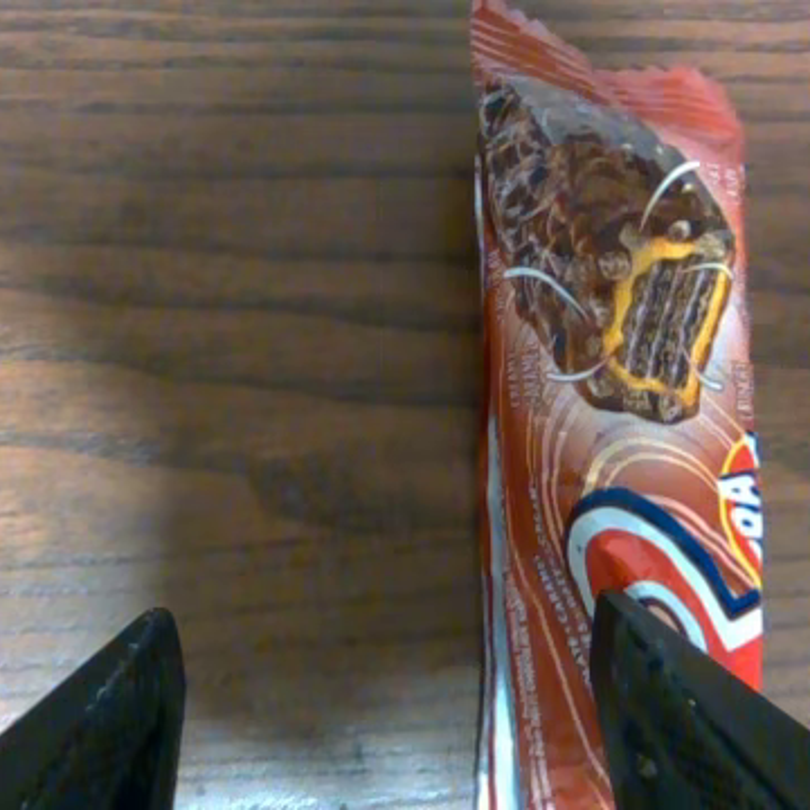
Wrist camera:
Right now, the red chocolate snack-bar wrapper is 1.7 inches from the gripper tips.
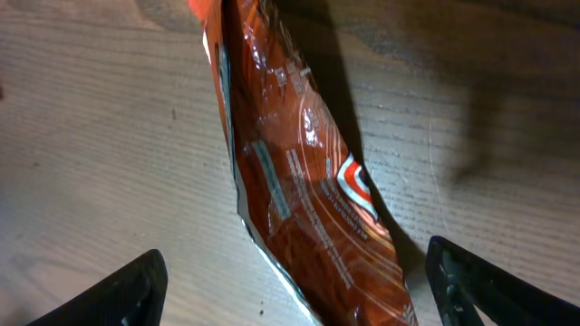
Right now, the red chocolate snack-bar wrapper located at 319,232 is 0.9 inches from the gripper tips.
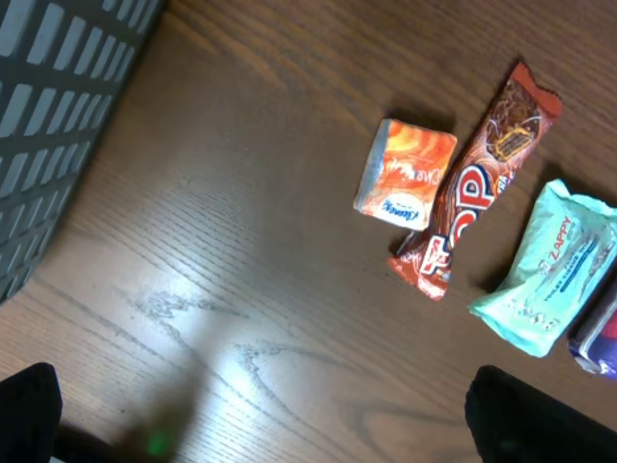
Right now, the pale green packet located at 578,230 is 12.4 inches from the gripper tips.
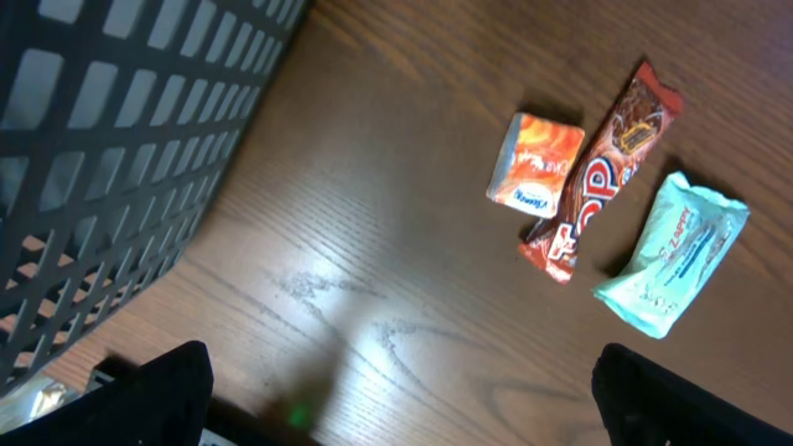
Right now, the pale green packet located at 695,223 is 12.4 inches from the gripper tips.
